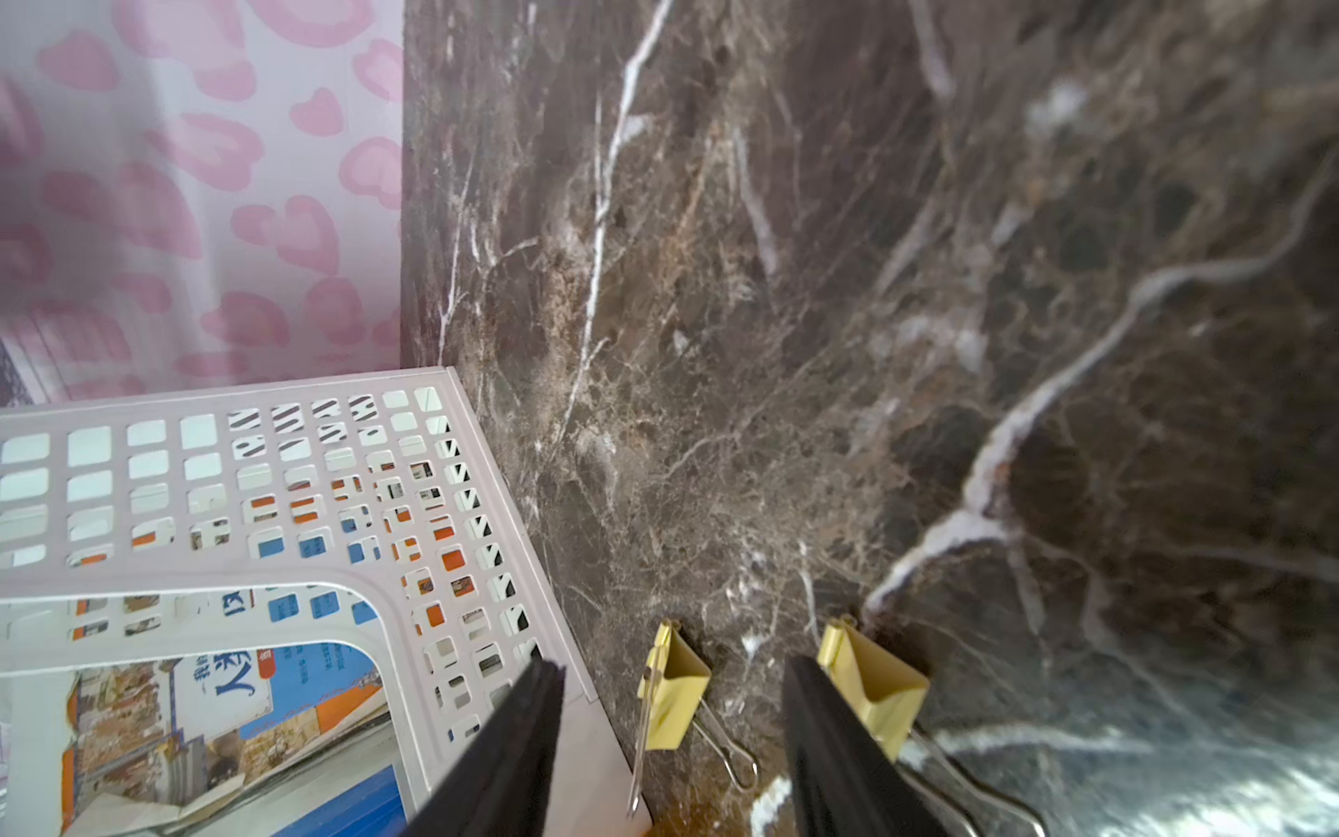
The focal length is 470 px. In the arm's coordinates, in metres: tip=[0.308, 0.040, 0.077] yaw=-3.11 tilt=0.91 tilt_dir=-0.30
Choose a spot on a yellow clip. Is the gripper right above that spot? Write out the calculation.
Yellow clip: pixel (876, 681)
Going straight down, the gripper lands at: (845, 576)
Error right in the image: about 0.018 m
Error up in the image: about -0.016 m
Image right, in the arm's axes = (cos(yaw), sin(yaw)) = (cos(-3.11), sin(-3.11)) = (-1.000, -0.032)
Image up, in the arm's axes = (-sin(yaw), cos(yaw)) = (0.032, -1.000)
Move = error right * image right + error up * image up = 0.018 * (-1.000, -0.032) + (-0.016) * (0.032, -1.000) = (-0.019, 0.015) m
New position = tip + move = (0.308, 0.040) + (-0.019, 0.015) = (0.289, 0.055) m
Length of the move = sqrt((-0.019)^2 + 0.015^2) = 0.024 m
Lined up (within 0.02 m)? 0.024 >= 0.02, so no
